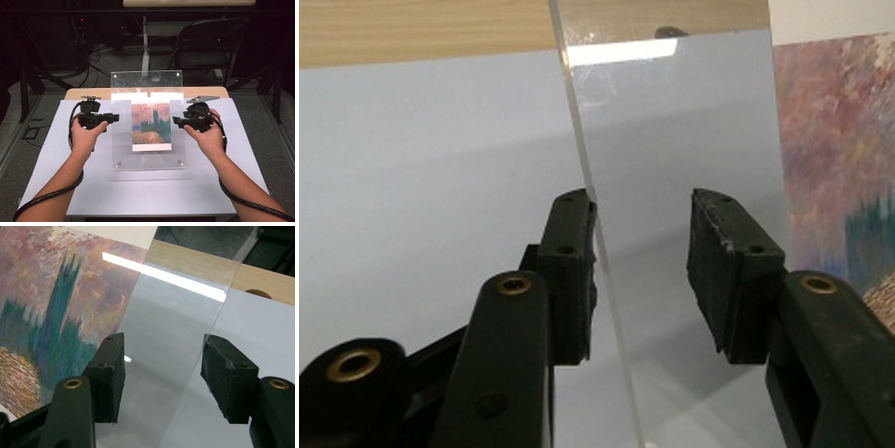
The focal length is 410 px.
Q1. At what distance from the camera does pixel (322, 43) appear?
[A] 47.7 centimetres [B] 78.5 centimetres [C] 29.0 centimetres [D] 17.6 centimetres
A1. C

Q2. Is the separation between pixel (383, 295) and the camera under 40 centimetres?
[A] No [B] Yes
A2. B

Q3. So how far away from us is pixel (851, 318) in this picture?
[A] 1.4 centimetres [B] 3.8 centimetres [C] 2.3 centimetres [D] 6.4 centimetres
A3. D

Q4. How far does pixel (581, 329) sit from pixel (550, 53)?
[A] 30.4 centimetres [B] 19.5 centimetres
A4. A

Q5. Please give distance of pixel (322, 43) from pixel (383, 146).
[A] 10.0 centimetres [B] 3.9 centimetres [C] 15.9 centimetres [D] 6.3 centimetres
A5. A

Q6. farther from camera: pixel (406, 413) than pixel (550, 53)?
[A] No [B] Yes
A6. A

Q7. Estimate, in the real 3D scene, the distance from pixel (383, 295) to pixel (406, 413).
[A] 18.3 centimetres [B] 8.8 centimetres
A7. A

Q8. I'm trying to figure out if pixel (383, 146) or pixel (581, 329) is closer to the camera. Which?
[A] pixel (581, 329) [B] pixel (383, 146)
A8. A

